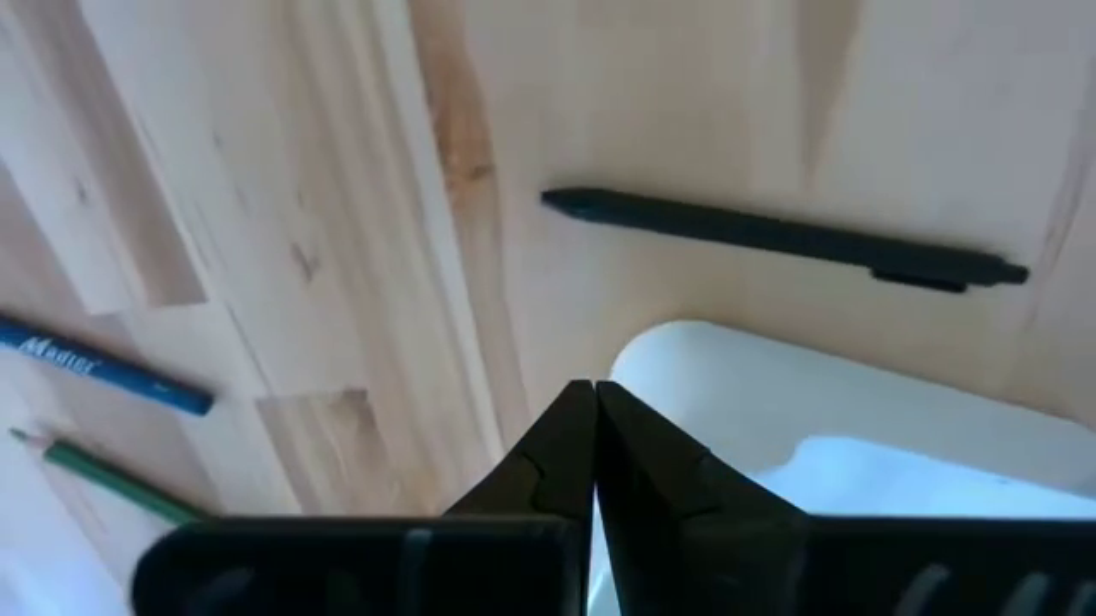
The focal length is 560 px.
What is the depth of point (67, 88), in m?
0.153
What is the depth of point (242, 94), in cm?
15.3
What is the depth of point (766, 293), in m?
0.175
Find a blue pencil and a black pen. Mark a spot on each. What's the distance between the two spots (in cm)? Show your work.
Blue pencil: at (103, 363), depth ≈ 19.1 cm
Black pen: at (780, 240), depth ≈ 16.2 cm
Offset across the image ≈ 22.6 cm
Depth offset = 19.1 - 16.2 = 2.9 cm
Total distance = sqrt(offset across the image^2 + depth offset^2) = sqrt(22.6^2 + 2.9^2) = 22.8 cm
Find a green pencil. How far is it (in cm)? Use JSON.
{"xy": [103, 479], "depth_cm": 21.4}
